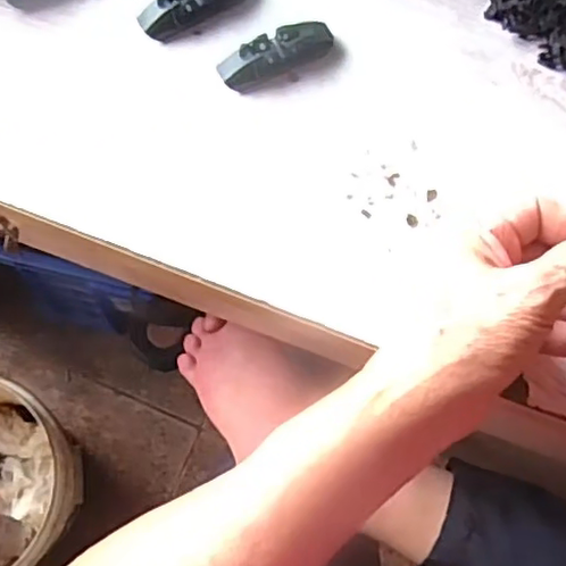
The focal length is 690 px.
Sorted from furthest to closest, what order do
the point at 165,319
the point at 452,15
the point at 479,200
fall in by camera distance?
the point at 165,319 → the point at 452,15 → the point at 479,200

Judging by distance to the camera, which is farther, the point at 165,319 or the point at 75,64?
the point at 165,319

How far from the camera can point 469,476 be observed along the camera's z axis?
53.5cm

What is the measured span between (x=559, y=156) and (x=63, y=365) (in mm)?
893

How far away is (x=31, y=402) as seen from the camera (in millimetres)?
842

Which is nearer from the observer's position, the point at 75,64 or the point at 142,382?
the point at 75,64

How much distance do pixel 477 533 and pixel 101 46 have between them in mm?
432

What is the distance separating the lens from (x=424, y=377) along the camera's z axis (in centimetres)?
28.1

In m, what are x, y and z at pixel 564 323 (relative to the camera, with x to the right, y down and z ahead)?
(0.135, 0.019, 0.336)

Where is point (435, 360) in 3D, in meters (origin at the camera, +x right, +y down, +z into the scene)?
(0.062, 0.032, 0.282)

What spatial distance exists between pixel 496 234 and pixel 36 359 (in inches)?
37.26

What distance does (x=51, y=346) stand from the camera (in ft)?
3.638

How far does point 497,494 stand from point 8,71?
451 millimetres

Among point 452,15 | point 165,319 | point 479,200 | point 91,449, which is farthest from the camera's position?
point 91,449

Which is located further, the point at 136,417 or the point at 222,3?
the point at 136,417

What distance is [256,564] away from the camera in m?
0.289

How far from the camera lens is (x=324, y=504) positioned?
28.9cm

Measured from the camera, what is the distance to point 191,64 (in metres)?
0.407

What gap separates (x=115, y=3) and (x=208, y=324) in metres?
0.280

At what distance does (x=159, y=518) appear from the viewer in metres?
0.312

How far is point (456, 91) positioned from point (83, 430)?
867 mm

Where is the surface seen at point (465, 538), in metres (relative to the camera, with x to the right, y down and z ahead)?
(0.136, 0.190, 0.524)

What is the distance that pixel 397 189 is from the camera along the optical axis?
39.3cm
